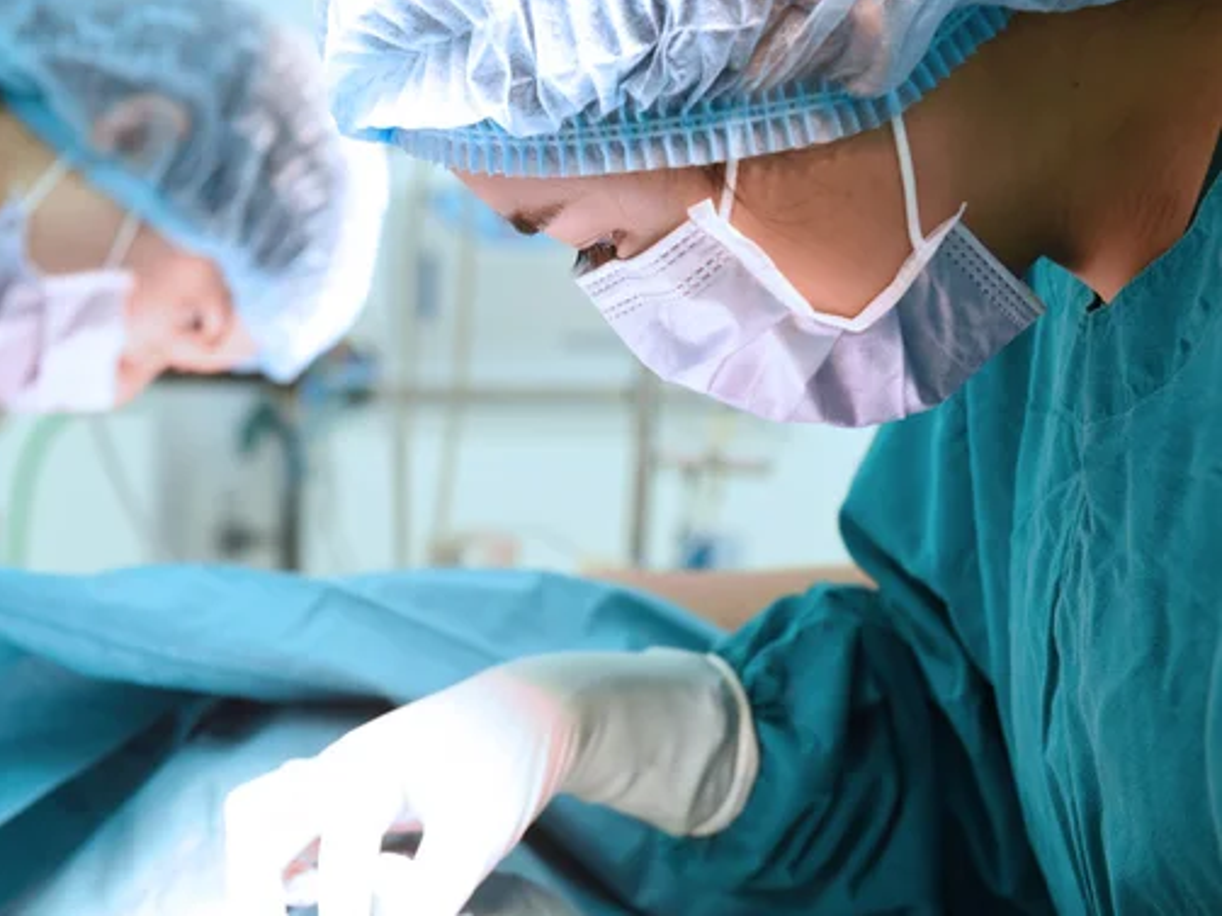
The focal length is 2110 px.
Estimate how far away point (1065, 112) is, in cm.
70.7
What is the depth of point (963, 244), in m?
0.713
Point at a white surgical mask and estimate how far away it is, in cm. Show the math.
Position in the image: (802, 348)
Edges: (598, 309), (1026, 324)
Apparent span = √((1026 − 598)² + (324 − 309)²) = 428 px
Real span ≈ 15.0 cm
Depth = focal length × real span ÷ apparent span = 2110 × 15.0 ÷ 428 = 73.9 cm
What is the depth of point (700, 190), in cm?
72.1
